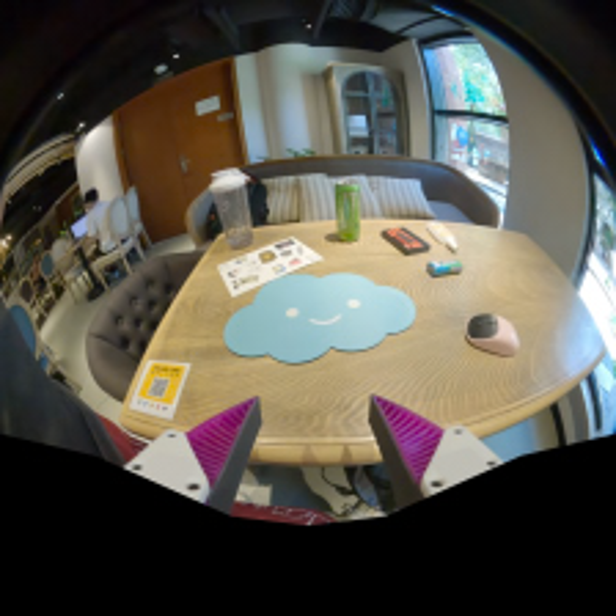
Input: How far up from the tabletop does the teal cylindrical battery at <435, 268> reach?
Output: 2.0 cm.
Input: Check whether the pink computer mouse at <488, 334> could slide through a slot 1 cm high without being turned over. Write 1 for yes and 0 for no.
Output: 0
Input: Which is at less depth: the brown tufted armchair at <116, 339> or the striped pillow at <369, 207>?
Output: The brown tufted armchair.
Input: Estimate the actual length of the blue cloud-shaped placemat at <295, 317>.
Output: 31.3 cm.
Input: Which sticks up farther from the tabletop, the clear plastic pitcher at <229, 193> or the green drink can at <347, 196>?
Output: The clear plastic pitcher.
